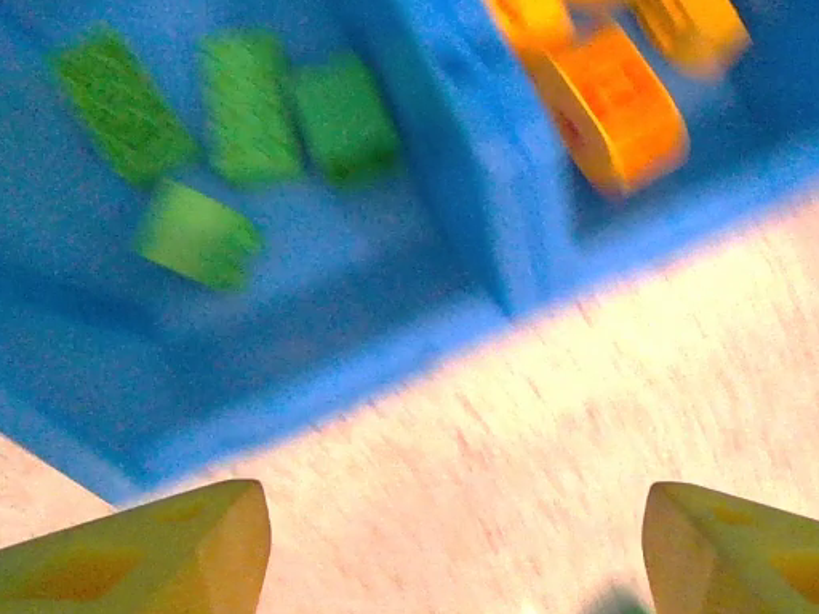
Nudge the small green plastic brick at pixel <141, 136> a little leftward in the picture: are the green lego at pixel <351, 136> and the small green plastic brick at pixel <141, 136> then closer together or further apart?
further apart
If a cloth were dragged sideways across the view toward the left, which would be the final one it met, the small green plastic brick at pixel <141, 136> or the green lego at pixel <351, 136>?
the small green plastic brick
